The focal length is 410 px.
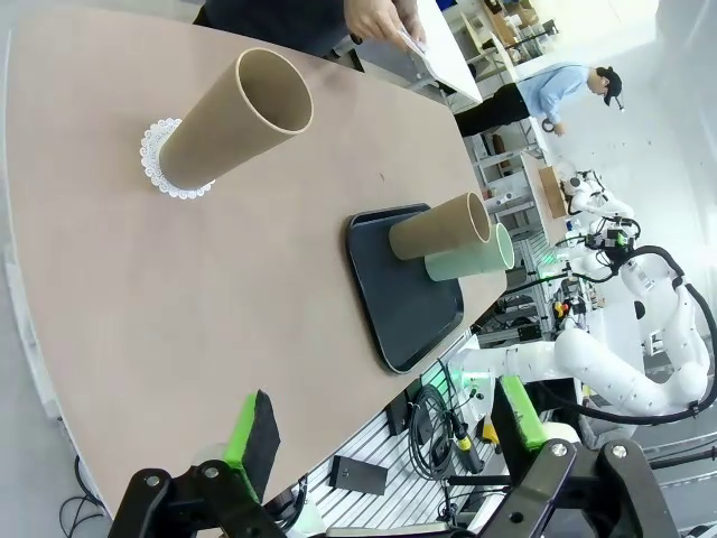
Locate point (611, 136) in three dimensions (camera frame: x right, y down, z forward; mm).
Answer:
(3357, -1780, 4397)

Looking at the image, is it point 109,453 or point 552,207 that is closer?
point 109,453

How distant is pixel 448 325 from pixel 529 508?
758 mm

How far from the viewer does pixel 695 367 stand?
72.1 cm

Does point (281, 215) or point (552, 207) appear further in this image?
point (552, 207)

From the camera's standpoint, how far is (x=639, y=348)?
2.03m

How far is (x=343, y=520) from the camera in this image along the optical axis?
0.65 m

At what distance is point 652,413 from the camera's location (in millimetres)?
751

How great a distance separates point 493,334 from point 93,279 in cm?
272.7

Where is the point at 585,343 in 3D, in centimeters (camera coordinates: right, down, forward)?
(57.1, 17.8, 88.9)

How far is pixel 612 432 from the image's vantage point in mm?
2506

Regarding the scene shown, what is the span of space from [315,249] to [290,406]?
0.696 ft

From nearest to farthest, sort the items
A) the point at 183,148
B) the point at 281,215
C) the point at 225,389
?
1. the point at 183,148
2. the point at 225,389
3. the point at 281,215

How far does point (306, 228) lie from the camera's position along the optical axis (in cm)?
54.6

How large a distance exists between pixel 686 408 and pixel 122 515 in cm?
108.9

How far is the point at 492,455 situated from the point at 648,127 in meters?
5.03

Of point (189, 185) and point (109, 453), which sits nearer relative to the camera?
point (109, 453)

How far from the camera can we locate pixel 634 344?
2.06m

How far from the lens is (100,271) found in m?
0.32

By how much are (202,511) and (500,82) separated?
448.9cm

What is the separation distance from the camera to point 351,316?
0.58 metres

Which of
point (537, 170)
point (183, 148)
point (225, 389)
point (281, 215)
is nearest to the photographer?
point (183, 148)

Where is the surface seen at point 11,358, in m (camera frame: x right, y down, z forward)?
(-0.940, 0.236, 0.806)
